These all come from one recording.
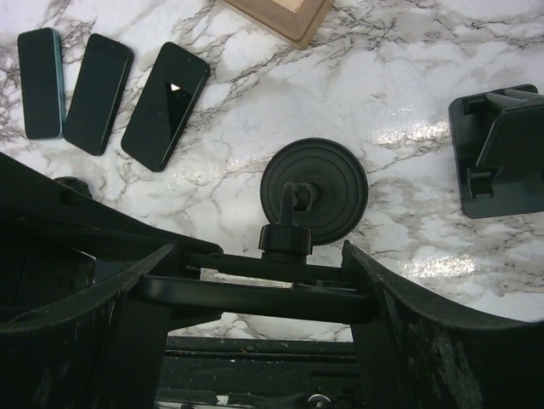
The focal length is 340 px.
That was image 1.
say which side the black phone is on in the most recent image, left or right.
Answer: Left
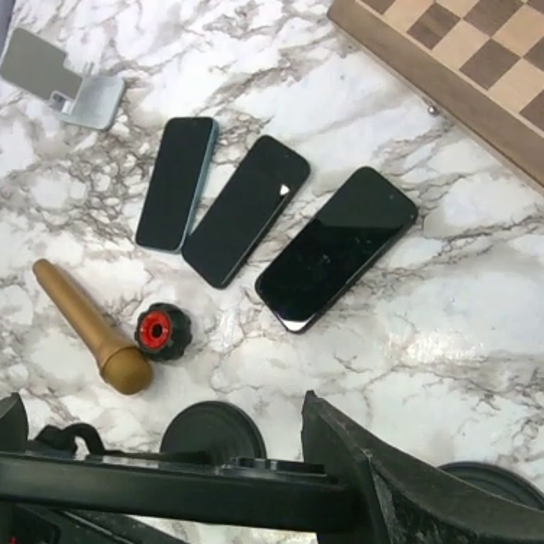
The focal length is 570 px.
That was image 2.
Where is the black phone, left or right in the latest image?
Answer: Right
